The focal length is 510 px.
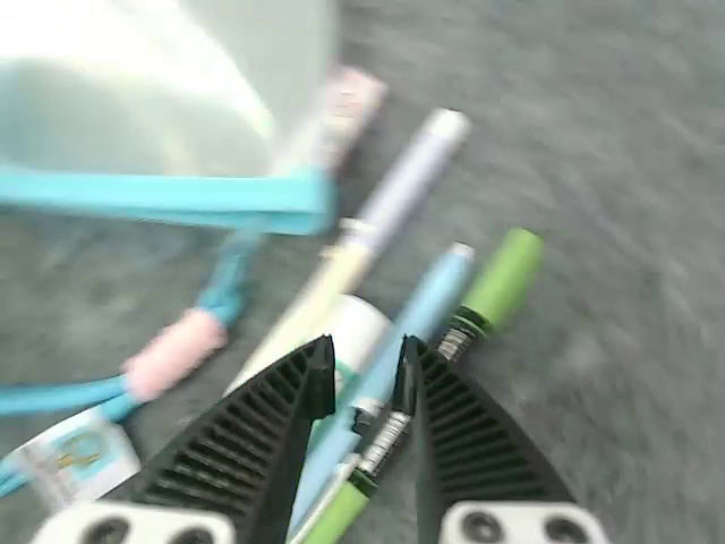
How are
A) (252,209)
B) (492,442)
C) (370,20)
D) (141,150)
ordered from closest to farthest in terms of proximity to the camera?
(492,442), (252,209), (141,150), (370,20)

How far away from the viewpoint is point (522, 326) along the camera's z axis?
19.9 cm

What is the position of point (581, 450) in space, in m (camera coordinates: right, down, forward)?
(0.078, 0.067, 0.193)

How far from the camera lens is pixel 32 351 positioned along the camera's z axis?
6.73 inches

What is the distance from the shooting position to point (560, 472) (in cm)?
19.1

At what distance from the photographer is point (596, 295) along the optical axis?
0.21 m

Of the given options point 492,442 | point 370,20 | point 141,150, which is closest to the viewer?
point 492,442

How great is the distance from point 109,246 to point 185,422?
0.07 m

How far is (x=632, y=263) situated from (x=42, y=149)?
0.754ft

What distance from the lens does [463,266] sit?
0.639 feet

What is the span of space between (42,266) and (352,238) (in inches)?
4.21

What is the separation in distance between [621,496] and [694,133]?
0.16 m

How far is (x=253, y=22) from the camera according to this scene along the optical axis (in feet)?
0.67

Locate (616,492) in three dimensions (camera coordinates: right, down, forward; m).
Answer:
(0.091, 0.083, 0.192)

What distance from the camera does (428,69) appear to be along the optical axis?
0.701 feet

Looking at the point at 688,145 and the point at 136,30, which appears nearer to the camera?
the point at 136,30

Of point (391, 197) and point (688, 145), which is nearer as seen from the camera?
point (391, 197)

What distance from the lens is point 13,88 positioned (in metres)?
0.18

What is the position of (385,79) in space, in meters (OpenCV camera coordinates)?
(0.005, -0.079, 0.209)

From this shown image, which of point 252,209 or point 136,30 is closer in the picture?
point 252,209

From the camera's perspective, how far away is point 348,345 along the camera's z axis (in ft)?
0.56

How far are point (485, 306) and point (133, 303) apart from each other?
0.412 ft

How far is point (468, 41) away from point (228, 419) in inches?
7.42
